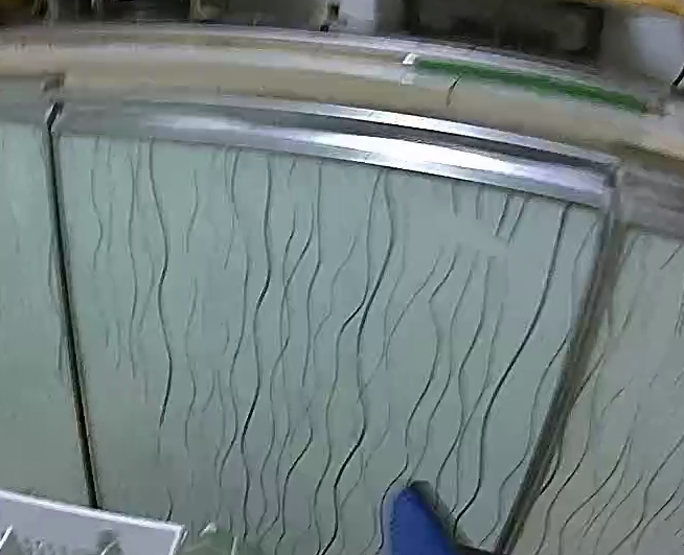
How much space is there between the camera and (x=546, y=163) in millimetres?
410

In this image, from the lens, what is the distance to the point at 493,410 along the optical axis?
49.1 centimetres

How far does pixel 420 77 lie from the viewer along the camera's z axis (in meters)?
0.433

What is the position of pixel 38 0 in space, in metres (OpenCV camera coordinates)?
(-0.413, -0.416, 0.796)

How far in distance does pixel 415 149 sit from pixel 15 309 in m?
0.435

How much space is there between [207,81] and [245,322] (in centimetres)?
19.8

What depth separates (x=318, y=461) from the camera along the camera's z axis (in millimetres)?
561

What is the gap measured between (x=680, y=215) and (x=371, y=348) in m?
0.255

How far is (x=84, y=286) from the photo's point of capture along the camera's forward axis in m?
0.561

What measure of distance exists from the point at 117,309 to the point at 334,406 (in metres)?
0.215

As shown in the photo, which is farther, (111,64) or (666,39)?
(666,39)

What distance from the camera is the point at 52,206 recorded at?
20.97 inches

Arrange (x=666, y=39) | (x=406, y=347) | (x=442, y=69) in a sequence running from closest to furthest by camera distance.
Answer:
1. (x=442, y=69)
2. (x=406, y=347)
3. (x=666, y=39)

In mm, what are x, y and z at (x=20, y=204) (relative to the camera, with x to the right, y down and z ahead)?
(-295, -74, 543)

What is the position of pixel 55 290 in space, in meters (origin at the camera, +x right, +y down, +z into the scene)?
(-0.270, 0.009, 0.569)

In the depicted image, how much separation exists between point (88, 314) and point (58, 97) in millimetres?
207

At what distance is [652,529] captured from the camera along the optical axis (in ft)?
1.543

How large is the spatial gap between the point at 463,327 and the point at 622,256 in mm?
132

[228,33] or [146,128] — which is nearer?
[146,128]

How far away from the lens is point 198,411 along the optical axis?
58.0cm

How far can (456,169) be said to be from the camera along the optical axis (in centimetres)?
42.9

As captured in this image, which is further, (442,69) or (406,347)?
(406,347)

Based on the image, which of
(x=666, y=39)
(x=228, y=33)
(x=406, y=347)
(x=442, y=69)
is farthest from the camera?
(x=666, y=39)
